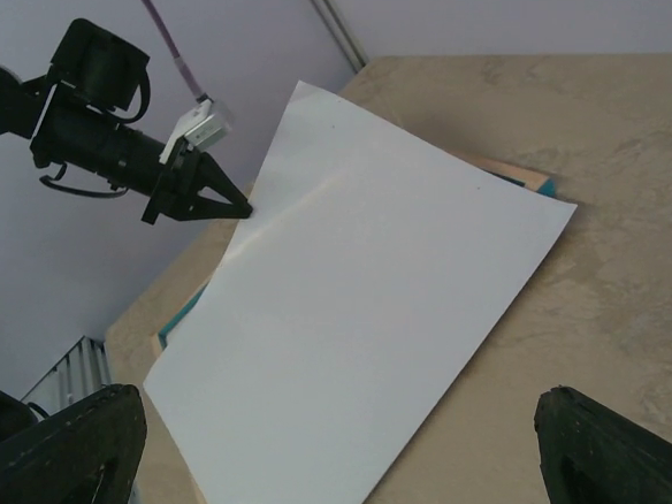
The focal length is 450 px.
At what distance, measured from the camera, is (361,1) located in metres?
0.756

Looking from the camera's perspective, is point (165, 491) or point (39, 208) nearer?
point (165, 491)

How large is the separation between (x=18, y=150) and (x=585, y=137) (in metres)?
0.753

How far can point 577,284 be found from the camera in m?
0.352

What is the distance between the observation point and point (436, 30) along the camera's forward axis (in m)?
0.679

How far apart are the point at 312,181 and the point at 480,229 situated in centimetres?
17.8

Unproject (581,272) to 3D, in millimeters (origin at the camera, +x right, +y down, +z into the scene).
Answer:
(196, 16, 357)

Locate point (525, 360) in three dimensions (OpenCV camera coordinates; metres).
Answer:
(0.143, 0.082, 0.338)

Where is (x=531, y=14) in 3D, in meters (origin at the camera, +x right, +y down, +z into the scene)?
(0.235, -0.286, 0.539)

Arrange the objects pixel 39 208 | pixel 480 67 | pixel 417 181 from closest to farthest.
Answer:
1. pixel 417 181
2. pixel 480 67
3. pixel 39 208

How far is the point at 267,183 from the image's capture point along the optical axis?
0.498 metres

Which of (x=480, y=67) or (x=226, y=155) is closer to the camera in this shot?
(x=480, y=67)

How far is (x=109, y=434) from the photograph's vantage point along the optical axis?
83 mm

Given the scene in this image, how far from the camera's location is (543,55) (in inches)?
22.18

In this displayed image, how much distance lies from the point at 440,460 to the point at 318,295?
188 millimetres

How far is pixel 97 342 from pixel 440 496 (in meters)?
0.712

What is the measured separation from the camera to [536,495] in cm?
28.0

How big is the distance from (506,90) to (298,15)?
43.3cm

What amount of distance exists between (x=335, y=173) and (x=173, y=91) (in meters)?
0.429

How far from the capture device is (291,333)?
447 millimetres

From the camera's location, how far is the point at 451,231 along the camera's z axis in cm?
41.2

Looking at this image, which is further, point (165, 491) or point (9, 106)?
point (165, 491)

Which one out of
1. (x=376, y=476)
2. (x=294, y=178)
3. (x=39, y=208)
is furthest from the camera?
(x=39, y=208)
